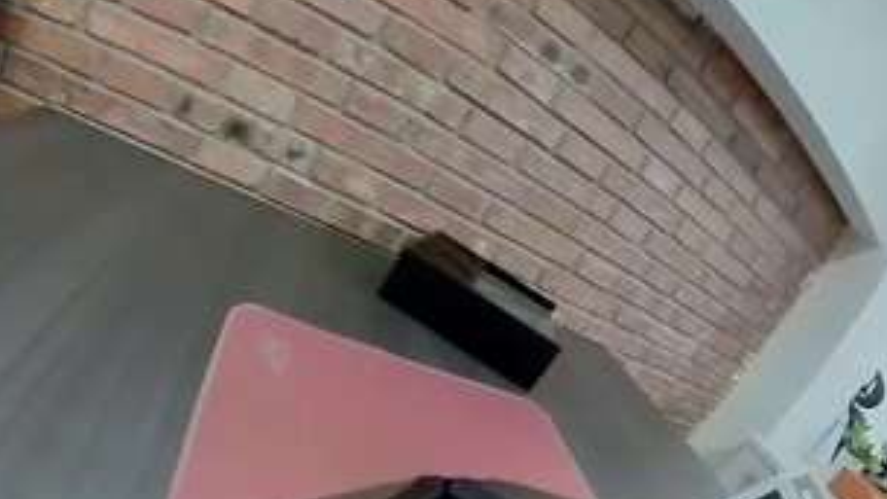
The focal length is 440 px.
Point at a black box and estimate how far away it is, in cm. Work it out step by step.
Pixel: (471, 302)
Opposite edges: (402, 257), (553, 355)
Size in pixels = √((553 - 402)² + (355 - 257)²) = 180 px
True size ≈ 23.9 cm
Depth = focal length · true size / size in pixels = 440 · 23.9 / 180 = 58.4 cm
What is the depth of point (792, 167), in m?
0.908
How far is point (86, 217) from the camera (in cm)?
37.5
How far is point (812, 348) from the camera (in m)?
1.054
